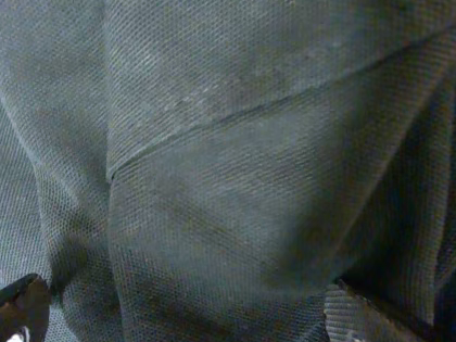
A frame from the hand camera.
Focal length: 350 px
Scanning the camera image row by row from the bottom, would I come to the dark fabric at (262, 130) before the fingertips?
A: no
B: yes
A
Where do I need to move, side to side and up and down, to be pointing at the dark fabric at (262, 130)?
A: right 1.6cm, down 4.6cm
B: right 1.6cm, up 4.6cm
B
